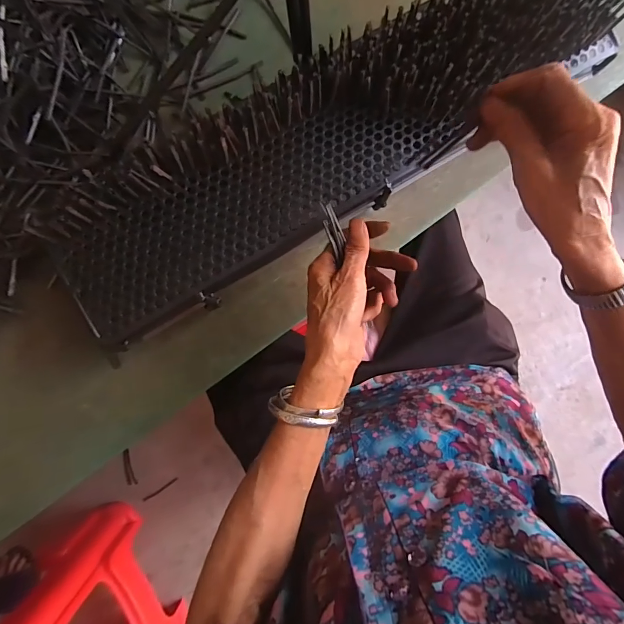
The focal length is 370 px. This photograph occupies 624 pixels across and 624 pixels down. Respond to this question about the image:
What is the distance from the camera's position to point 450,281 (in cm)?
54.7

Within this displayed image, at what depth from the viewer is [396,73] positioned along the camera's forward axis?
31.7cm

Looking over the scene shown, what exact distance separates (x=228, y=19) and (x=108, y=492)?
1126mm

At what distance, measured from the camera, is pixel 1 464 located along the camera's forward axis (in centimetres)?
46.4

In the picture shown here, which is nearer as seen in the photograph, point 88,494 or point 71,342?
point 71,342

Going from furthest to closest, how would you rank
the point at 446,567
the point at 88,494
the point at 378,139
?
1. the point at 88,494
2. the point at 378,139
3. the point at 446,567

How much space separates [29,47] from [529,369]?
1262 millimetres

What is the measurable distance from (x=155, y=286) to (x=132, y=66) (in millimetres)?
274

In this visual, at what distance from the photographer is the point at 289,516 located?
332 millimetres

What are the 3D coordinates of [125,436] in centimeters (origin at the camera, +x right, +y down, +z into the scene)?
(-20.4, 13.5, 46.0)

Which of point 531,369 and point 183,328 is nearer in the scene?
point 183,328

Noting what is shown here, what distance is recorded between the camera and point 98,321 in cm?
36.7

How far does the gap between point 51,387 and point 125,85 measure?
0.348 m

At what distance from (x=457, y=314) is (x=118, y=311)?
16.23 inches

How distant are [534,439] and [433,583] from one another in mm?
254

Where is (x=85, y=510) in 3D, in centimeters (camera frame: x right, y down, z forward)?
(-55.8, 48.8, 106.3)

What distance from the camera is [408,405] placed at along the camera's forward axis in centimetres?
41.4

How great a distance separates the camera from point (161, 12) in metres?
0.420

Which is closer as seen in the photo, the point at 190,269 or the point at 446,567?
the point at 446,567

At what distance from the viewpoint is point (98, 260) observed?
1.201 ft

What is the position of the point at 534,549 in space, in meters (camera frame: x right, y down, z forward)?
(0.138, 0.144, 0.230)

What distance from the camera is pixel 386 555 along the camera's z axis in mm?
276

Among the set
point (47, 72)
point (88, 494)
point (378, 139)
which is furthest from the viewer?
point (88, 494)
